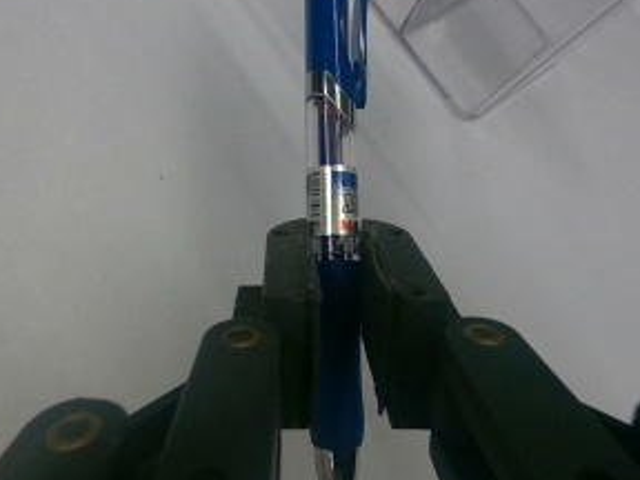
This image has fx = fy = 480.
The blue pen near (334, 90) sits 9.0 cm from the camera.
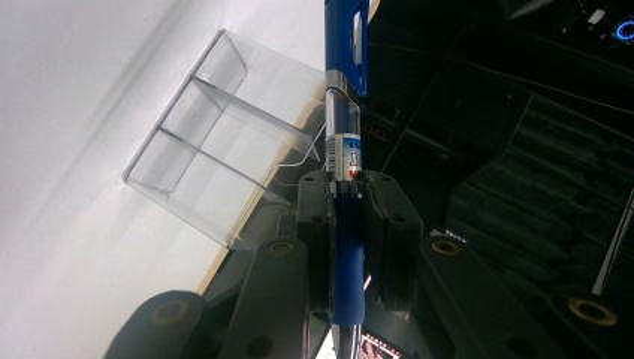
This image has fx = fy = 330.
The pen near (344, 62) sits 9.1 cm from the camera.
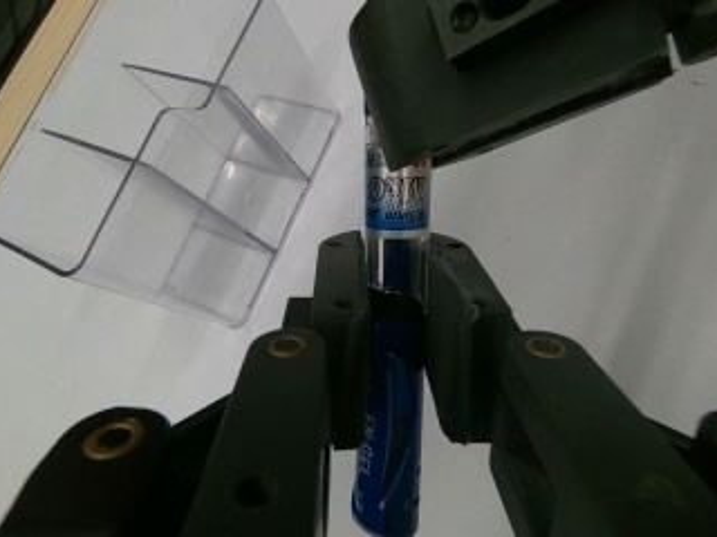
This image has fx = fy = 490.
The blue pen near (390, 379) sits 9.3 cm from the camera.
